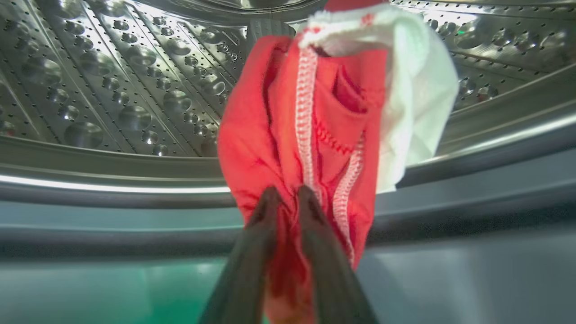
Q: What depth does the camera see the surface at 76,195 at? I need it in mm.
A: I'd estimate 109 millimetres.
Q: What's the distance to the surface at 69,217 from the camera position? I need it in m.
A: It's 0.105 metres away.
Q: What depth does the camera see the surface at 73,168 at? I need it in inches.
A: Depth: 4.5 inches.
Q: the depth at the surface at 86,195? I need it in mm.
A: Somewhere near 111 millimetres.
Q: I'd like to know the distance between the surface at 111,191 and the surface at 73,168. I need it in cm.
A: ~2.6 centimetres
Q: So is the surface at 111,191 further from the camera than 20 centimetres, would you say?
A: no
